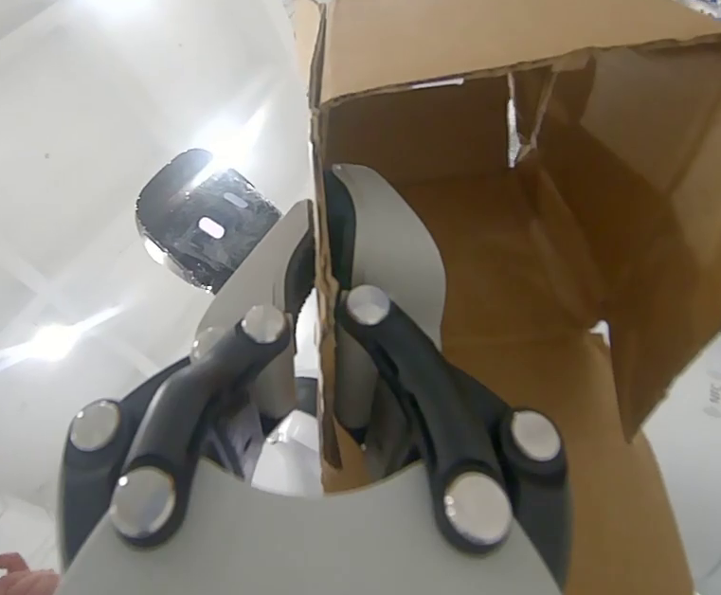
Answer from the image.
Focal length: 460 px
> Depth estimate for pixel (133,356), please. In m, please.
Maybe 4.35 m.
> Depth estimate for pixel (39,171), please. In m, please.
Maybe 3.34 m.
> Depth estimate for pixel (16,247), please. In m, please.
Maybe 3.50 m.
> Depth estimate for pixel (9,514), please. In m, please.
Maybe 4.43 m.
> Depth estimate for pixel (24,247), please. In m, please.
Maybe 3.54 m.
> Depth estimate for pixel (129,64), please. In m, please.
Maybe 3.37 m.
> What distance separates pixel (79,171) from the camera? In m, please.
Roughly 3.51 m from the viewpoint.
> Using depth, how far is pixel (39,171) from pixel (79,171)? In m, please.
0.32 m
